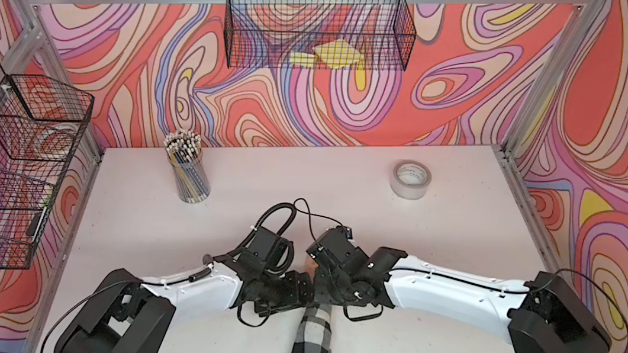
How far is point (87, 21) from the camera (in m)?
0.974
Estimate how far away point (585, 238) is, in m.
0.965
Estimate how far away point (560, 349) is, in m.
0.456
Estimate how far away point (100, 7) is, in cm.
95.1
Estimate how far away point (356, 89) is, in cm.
113.0
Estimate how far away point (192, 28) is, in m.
0.996
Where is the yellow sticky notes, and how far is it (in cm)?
(337, 53), 92.6 cm
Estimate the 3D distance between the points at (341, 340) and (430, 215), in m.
0.417
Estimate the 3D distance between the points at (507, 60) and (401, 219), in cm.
46.8
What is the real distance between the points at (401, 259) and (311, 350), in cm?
30.7
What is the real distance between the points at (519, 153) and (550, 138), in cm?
14.4
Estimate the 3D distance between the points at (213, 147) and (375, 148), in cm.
46.8
